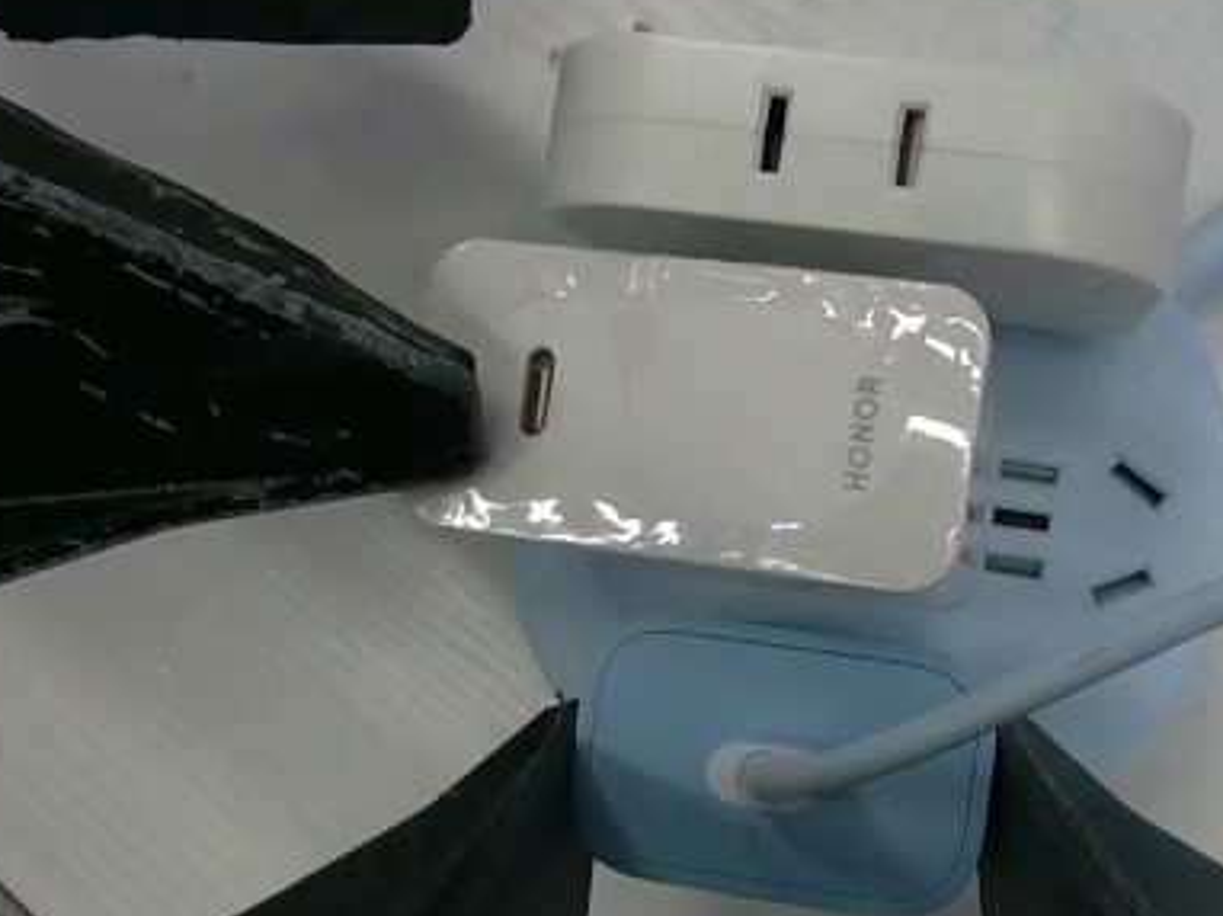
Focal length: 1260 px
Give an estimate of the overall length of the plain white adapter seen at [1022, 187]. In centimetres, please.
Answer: ~6.0 cm
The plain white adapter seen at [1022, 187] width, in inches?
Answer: ~0.7 in
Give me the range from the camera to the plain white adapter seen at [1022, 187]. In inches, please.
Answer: ~4.4 in
